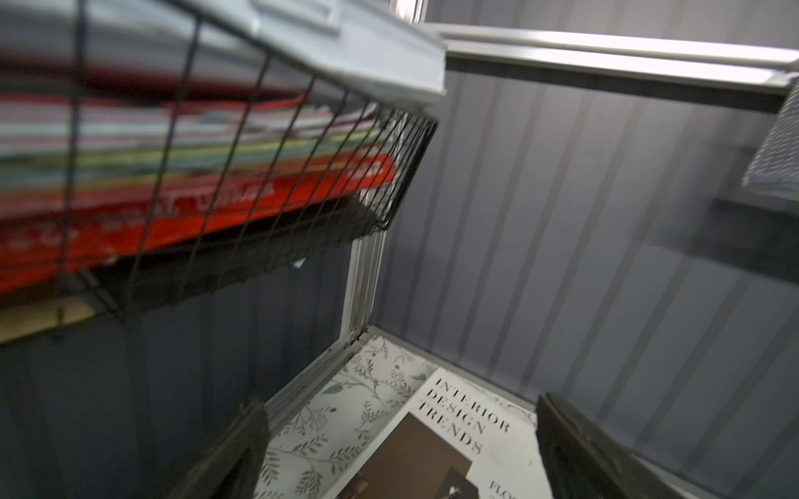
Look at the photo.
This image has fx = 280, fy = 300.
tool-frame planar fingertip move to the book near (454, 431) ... 63 millimetres to the right; 225 millimetres down.
